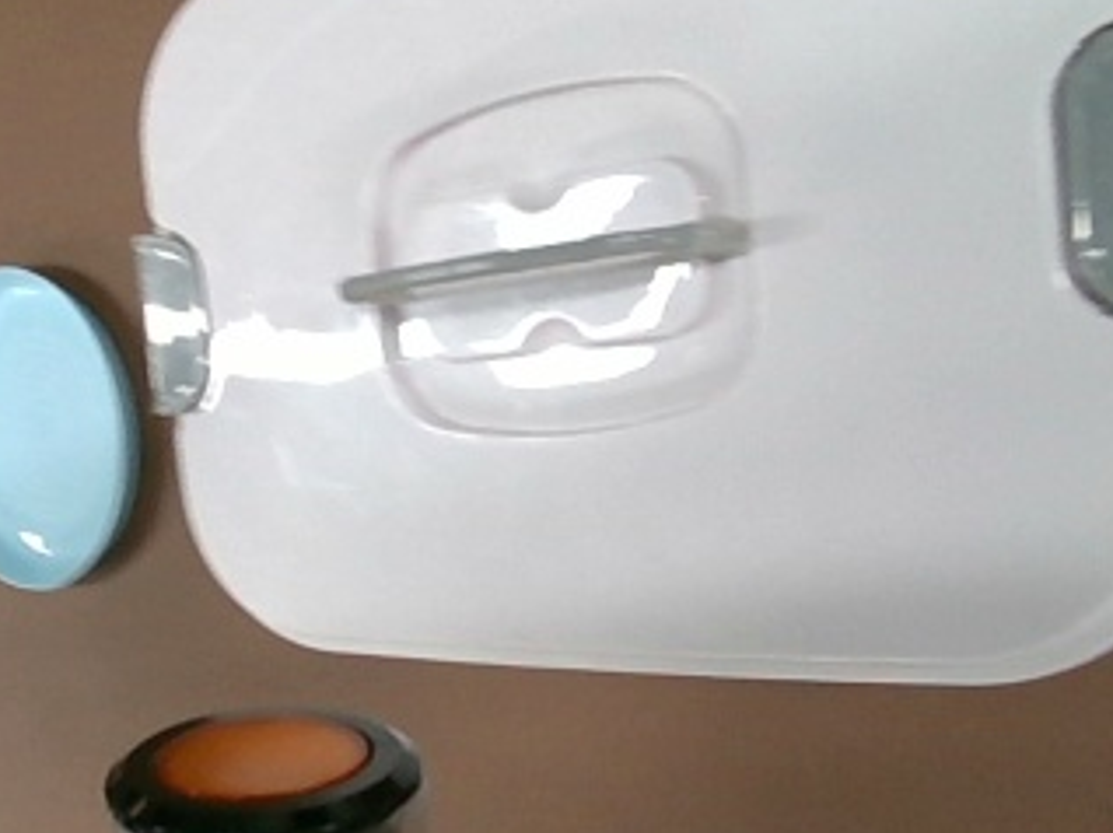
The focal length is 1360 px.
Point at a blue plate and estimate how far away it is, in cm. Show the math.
Pixel: (22, 386)
Opposite edges: (29, 271), (29, 589)
Span in the image = 589 - 271 = 318 px
Real span ~ 18.6 cm
Distance = focal length * real span / span in the image = 1360 * 18.6 / 318 = 79.5 cm
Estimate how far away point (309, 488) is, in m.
0.47
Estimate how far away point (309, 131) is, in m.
0.44
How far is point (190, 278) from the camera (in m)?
0.48
